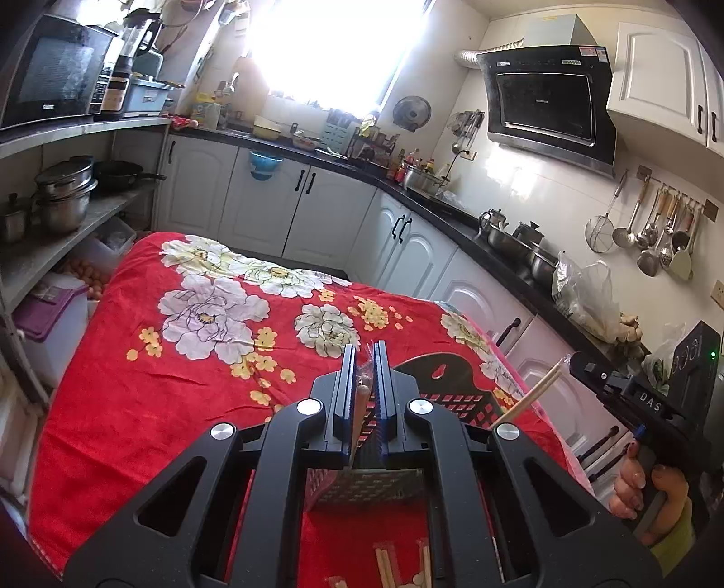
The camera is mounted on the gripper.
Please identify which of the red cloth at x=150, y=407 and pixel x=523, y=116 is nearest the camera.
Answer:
The red cloth at x=150, y=407, by the look of it.
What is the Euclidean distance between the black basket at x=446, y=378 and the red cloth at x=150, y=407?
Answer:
I get 0.293 metres.
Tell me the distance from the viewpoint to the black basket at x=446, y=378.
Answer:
Looks like 0.228 metres.
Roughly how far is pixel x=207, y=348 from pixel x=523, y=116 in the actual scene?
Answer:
My estimate is 1.654 metres.
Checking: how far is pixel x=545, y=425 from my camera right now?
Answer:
It's 0.383 metres away.
